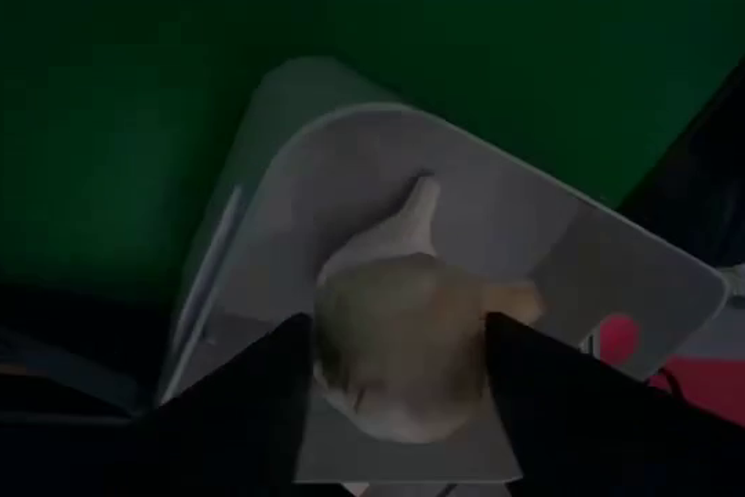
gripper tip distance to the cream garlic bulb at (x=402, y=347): 10 mm
